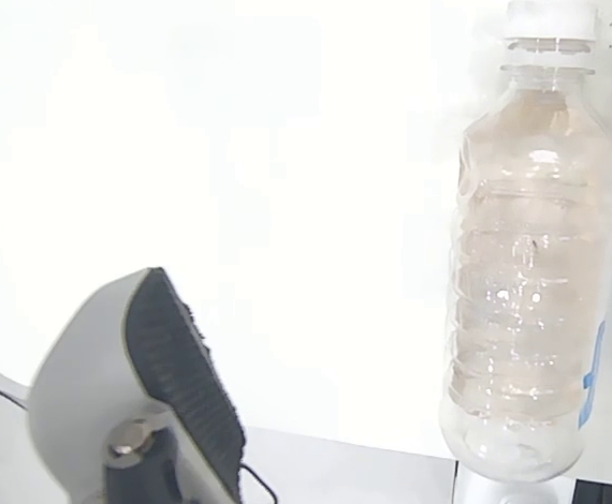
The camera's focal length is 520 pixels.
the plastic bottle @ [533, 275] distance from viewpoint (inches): 6.6
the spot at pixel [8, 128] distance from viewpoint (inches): 11.5
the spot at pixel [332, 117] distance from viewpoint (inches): 9.0
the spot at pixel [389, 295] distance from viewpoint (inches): 9.9
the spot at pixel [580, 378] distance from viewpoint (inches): 6.9
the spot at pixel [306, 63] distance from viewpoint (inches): 8.9
